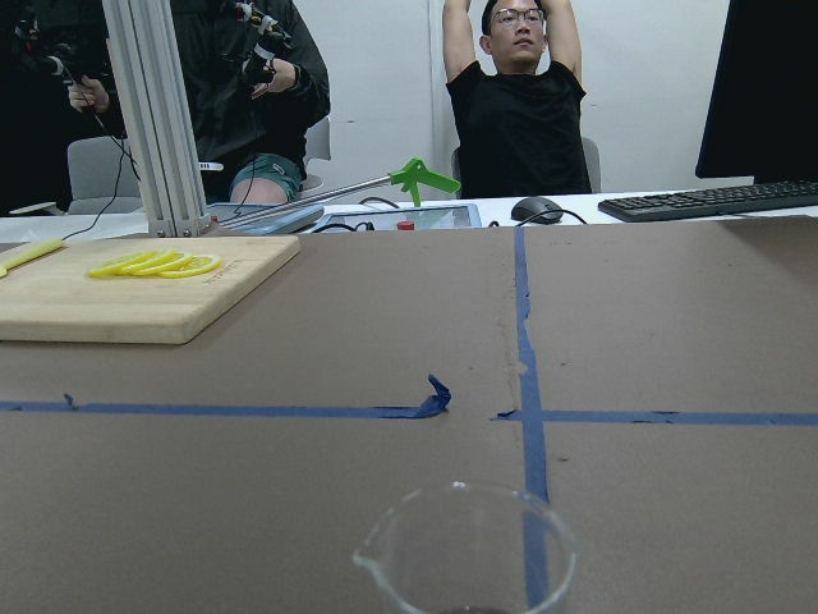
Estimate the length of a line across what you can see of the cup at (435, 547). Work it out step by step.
True size ≈ 8.2 cm
Endpoints: (358, 547), (574, 547)
Size in the image = 574 − 358 = 216 px
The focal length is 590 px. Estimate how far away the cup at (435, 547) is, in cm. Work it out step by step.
Depth = focal length × true size ÷ size in the image = 590 × 8.2 ÷ 216 = 22.4 cm
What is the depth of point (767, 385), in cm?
31.9
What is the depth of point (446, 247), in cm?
61.7
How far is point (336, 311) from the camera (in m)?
0.465
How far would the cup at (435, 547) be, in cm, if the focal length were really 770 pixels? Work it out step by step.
Depth = focal length × true size ÷ size in the image = 770 × 8.2 ÷ 216 = 29.2 cm
